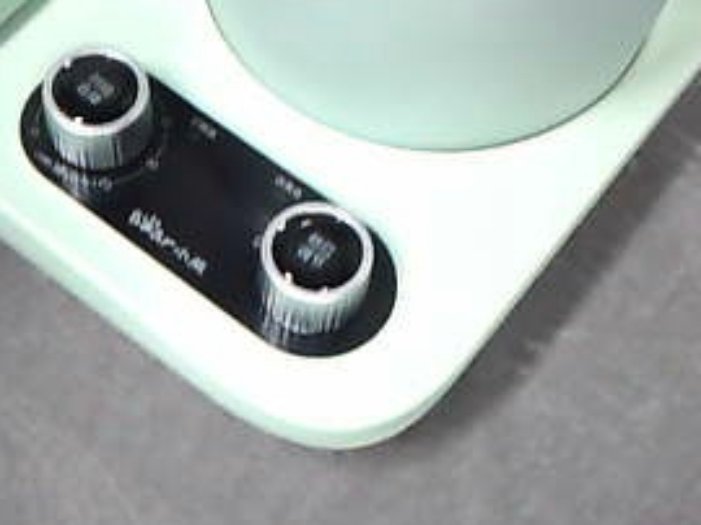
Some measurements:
The point at 603,437 is at a depth of 40.3 centimeters.
The z-distance from the camera to the point at 81,346 is 39.5 centimeters.
The point at 3,437 has a depth from the camera of 37.6 centimeters.
